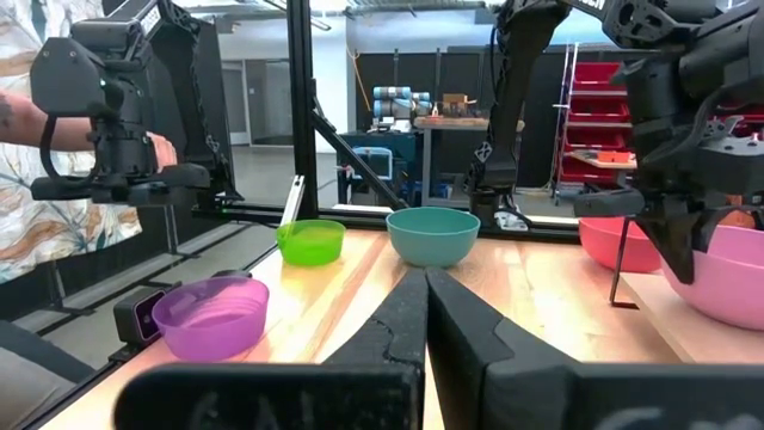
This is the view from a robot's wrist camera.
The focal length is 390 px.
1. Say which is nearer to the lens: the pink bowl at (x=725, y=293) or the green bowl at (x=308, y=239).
the pink bowl
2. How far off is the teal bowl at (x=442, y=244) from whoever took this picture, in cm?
~56.4 cm
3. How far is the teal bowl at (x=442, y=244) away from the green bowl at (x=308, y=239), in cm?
~23.6 cm
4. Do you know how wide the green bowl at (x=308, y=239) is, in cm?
~10.5 cm
